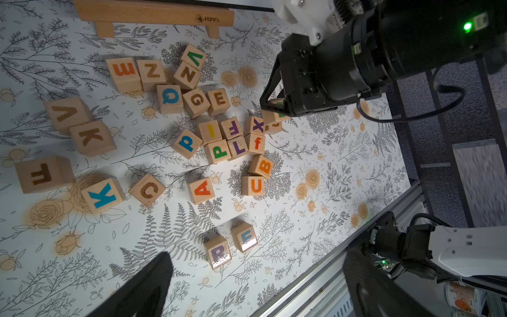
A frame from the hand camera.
The plain-wood letter block at [69, 112], relative to the gripper: left side or right side? -> left
What vertical offset, in the gripper frame, lies between the plain-wood letter block at [69, 112] and the gripper's approach axis (mm)? -> up by 41 mm
What's the lateral misalignment of the cube at [92, 136] relative to the jaws (mm)? -> left by 187 mm
To aim the TCP right at the cube at [92, 136], is that up or down in the image? -> up
The wooden stand at [103, 12] sideways from the fingers: how far (mm)? -> left by 174 mm
